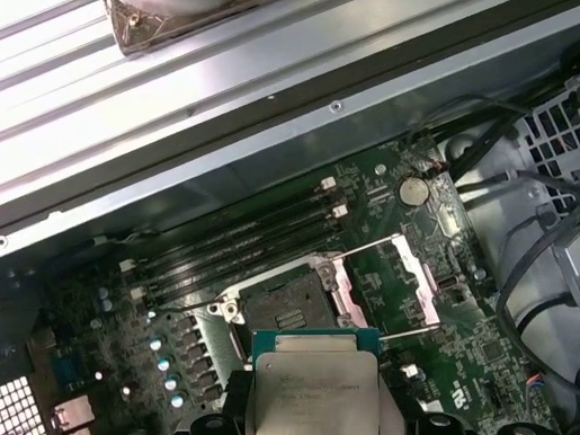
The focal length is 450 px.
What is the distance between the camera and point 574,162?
28.0cm

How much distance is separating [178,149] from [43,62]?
0.855ft

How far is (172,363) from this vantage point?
1.018 ft

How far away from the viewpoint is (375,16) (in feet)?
1.135

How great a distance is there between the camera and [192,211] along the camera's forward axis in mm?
313

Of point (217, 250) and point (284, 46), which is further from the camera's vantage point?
point (284, 46)

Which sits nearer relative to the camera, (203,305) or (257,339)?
(257,339)

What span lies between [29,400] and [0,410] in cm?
2.5

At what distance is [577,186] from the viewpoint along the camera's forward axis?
0.282m

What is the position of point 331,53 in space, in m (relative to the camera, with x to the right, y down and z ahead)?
(0.032, -0.126, 0.344)

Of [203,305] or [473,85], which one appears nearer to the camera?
[473,85]

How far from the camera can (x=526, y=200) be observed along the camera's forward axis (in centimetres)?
32.8

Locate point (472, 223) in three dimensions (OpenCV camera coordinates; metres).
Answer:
(0.134, 0.005, 0.327)

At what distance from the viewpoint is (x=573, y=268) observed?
0.231 meters

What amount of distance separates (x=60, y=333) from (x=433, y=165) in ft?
0.911

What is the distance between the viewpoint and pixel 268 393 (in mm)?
154

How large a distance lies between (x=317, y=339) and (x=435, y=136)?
0.225 meters
